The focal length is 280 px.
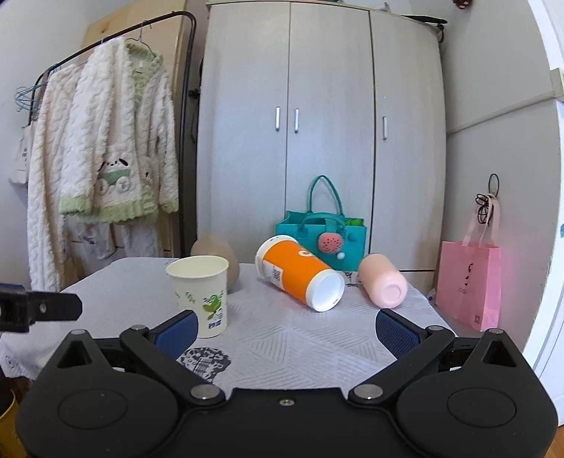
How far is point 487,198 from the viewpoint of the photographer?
0.720 metres

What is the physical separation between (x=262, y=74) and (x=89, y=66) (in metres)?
0.654

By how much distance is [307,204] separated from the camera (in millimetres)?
1067

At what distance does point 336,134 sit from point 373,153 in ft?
0.545

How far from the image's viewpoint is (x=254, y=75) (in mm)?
977

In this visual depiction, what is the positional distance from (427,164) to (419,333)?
116.0 cm

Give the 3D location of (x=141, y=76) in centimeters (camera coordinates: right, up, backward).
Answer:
(-49.9, 55.4, -77.9)

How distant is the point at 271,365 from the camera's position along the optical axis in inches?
9.70

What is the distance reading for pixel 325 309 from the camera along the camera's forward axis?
372 millimetres

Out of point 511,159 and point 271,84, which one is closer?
point 511,159

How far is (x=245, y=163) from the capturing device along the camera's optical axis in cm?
104.1

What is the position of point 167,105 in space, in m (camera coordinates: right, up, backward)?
(-0.441, 0.484, -0.926)

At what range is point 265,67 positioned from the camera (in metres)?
0.972

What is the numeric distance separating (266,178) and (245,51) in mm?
554

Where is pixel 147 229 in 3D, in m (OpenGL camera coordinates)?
(-0.561, 0.004, -1.054)

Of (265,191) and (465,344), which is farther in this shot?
(265,191)

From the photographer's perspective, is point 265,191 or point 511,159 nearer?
point 511,159

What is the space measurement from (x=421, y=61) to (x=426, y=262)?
928mm

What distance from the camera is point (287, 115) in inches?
39.74

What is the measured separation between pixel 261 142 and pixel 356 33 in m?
0.658

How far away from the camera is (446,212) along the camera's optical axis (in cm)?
108.2

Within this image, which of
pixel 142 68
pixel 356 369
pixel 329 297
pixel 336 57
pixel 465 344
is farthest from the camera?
pixel 336 57

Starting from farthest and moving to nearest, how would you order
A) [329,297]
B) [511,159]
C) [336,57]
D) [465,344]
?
[336,57] → [511,159] → [329,297] → [465,344]
